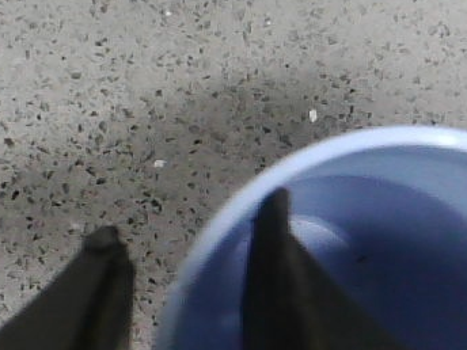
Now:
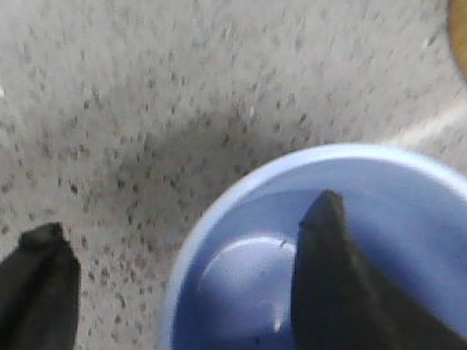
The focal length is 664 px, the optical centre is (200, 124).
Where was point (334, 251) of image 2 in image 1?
on the gripper
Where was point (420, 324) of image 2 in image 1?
on the gripper
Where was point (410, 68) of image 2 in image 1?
out of view
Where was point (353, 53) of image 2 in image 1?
out of view
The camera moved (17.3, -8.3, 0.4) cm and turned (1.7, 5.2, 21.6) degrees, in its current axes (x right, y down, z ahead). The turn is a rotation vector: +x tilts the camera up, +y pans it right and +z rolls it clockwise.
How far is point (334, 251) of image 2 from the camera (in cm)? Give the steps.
Same point in image 1: it moves with the camera, so can't triangulate
Depth by eye ≈ 11.0 cm
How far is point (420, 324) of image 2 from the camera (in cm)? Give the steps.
Same point in image 1: it moves with the camera, so can't triangulate
Depth by eye ≈ 8.7 cm
